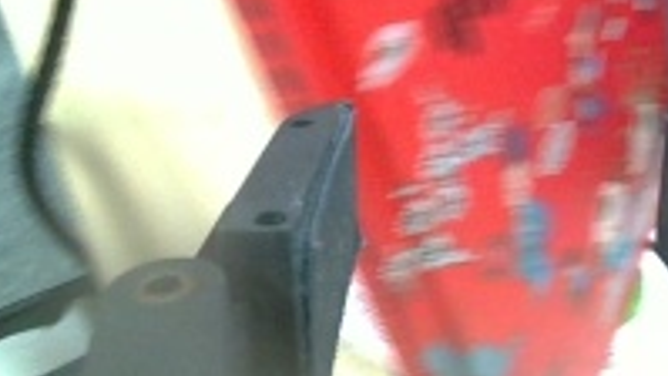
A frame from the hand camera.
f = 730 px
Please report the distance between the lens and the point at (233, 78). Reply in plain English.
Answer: The camera is separated from the point at (233, 78) by 15.6 inches.
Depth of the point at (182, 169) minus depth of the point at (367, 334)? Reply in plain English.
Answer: The point at (182, 169) sits deeper in the scene than the point at (367, 334), by 2.9 inches.
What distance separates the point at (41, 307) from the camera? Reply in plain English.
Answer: The camera sees the point at (41, 307) at a depth of 18.6 inches.
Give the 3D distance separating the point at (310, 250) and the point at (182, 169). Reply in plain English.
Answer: As the crow flies, the point at (310, 250) to the point at (182, 169) is 11.4 inches.
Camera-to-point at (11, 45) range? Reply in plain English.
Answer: Along the camera's viewing axis, the point at (11, 45) is 63.4 inches out.
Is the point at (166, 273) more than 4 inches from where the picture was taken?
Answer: no
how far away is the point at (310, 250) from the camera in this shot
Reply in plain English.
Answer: The camera depth at the point at (310, 250) is 3.0 inches.
